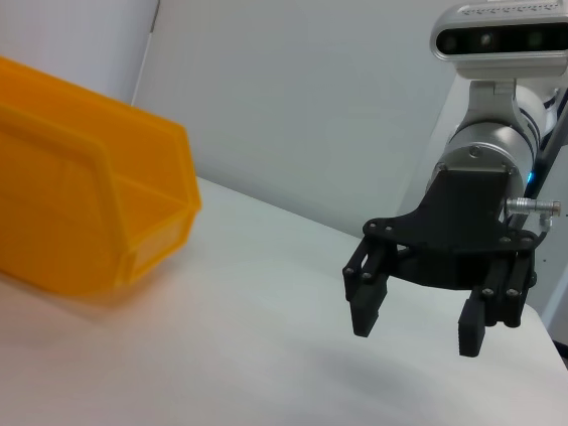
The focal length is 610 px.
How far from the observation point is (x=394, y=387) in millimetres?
472

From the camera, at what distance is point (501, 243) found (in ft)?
1.140

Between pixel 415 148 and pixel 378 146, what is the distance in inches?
1.92

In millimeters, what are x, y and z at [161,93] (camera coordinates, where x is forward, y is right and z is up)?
(862, -172, 169)

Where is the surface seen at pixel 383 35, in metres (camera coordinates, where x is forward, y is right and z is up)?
(0.793, 0.127, 0.228)

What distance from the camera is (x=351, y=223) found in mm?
851

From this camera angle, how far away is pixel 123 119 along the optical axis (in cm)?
51.7

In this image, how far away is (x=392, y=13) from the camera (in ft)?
2.576

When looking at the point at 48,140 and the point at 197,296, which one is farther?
the point at 197,296

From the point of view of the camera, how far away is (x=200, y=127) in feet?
2.824

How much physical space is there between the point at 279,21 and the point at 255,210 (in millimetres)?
253

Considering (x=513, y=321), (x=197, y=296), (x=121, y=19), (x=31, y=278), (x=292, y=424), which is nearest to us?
(x=513, y=321)

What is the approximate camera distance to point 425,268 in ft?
1.193

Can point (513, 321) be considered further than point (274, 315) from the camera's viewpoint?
No

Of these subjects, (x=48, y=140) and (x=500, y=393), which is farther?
(x=500, y=393)

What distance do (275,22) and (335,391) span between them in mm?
534

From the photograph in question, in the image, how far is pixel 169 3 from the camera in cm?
83.3

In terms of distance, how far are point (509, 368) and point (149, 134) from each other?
391 millimetres

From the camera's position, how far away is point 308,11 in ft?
2.629

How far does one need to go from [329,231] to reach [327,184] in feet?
0.243

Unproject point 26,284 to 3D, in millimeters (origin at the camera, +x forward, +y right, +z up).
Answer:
(436, -182, -51)

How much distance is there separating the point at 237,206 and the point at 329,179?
0.145 m

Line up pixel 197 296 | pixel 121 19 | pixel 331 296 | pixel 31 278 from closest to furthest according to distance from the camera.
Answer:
pixel 31 278 < pixel 197 296 < pixel 331 296 < pixel 121 19
